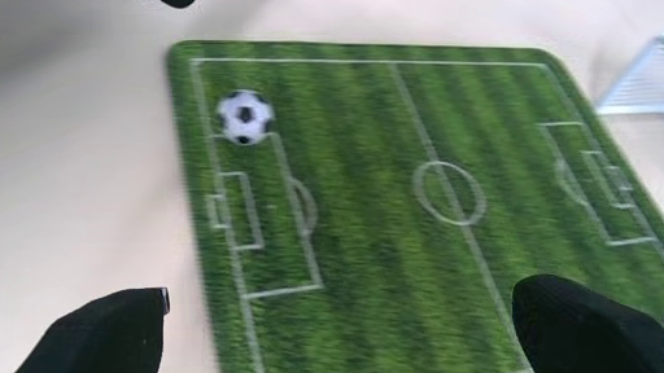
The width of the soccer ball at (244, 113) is 2.3 cm.
